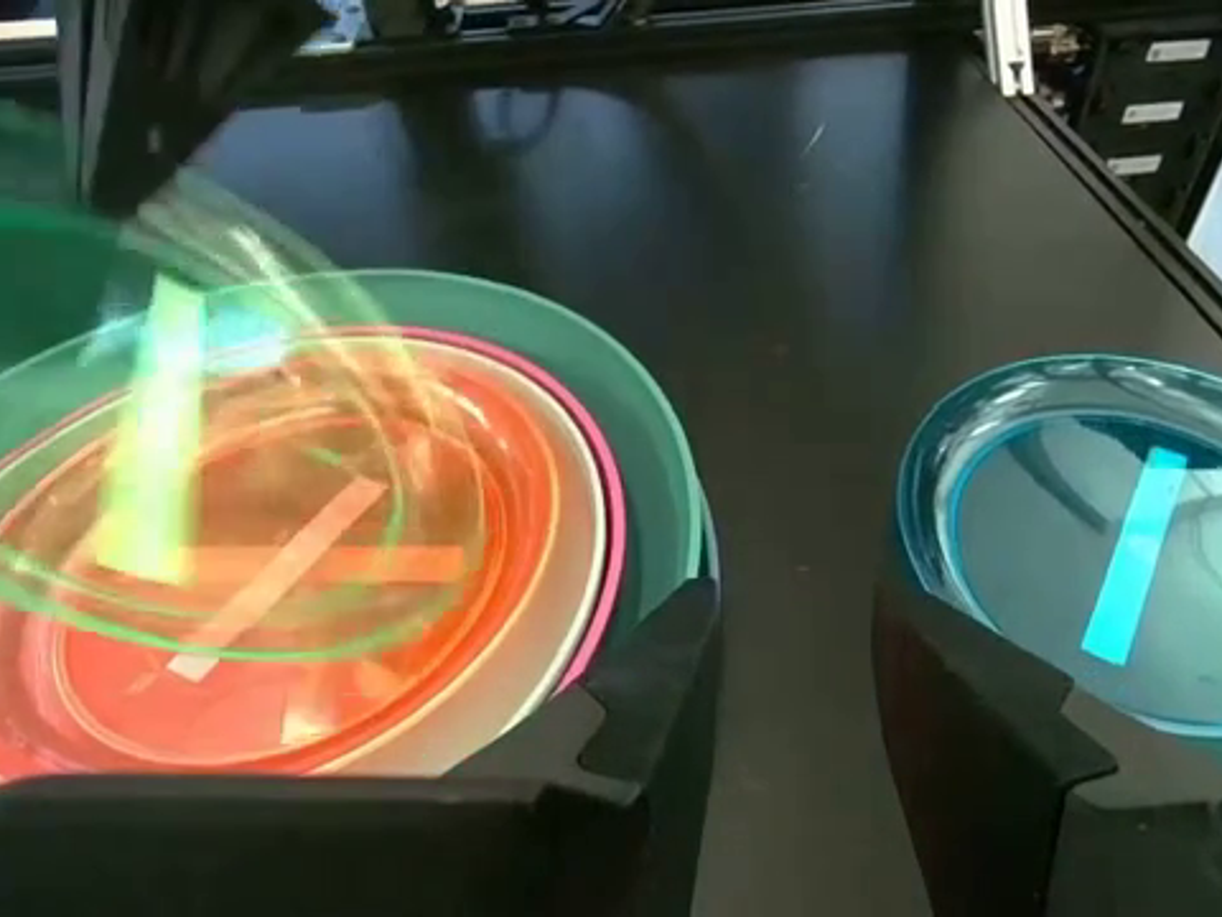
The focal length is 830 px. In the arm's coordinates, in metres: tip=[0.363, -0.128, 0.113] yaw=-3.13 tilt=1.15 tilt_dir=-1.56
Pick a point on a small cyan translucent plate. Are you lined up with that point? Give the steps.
Small cyan translucent plate: at (1169, 536)
Spot straight below the gripper: (762, 914)
Offset right in the image ≈ 0.137 m
Offset up in the image ≈ 0.109 m
Image right, in the arm's axes = (cos(yaw), sin(yaw)) = (cos(-3.13), sin(-3.13)) = (-1.000, -0.012)
Image up, in the arm's axes = (-sin(yaw), cos(yaw)) = (0.012, -1.000)
Move = offset right * image right + offset up * image up = 0.137 * (-1.000, -0.012) + 0.109 * (0.012, -1.000) = (-0.136, -0.111) m
New position = tip + move = (0.363, -0.128) + (-0.136, -0.111) = (0.227, -0.239) m
Distance to move = sqrt((-0.136)^2 + (-0.111)^2) = 0.176 m
Lined up (within 0.02 m)? 0.176 >= 0.02, so no
